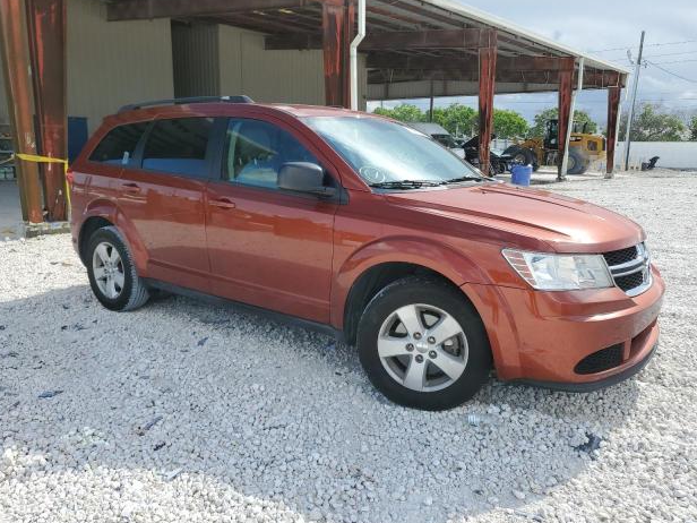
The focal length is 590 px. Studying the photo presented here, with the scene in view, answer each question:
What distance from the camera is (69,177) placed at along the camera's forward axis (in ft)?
17.6

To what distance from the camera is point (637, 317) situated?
3.13 metres

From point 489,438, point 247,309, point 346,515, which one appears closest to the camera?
point 346,515

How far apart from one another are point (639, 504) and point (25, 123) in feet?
27.6

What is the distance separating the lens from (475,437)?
3118 mm

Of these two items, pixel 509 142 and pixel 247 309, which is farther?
pixel 509 142

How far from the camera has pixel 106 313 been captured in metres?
5.08

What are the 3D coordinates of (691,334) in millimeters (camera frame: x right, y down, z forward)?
(2701, 574, 4622)

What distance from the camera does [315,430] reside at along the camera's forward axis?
126 inches

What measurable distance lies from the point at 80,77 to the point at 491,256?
57.2ft

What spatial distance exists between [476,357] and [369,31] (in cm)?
1796

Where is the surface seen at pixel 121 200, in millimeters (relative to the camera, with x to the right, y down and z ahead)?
(-1855, -495, 4837)

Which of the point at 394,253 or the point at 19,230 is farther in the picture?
the point at 19,230

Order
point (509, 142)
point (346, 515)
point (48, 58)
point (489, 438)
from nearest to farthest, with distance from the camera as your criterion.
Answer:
point (346, 515)
point (489, 438)
point (48, 58)
point (509, 142)

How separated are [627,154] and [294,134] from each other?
1469 inches

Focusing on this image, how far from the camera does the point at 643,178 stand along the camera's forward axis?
27116 millimetres

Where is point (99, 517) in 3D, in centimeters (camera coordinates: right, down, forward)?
(-104, 107, 248)

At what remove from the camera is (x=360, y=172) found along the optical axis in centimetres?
363

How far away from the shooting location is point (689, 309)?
5244mm

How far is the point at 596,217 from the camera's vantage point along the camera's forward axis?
3468 mm

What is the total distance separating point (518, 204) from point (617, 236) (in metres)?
0.57

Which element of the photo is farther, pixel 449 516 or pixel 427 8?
pixel 427 8

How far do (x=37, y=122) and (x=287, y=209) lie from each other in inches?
248
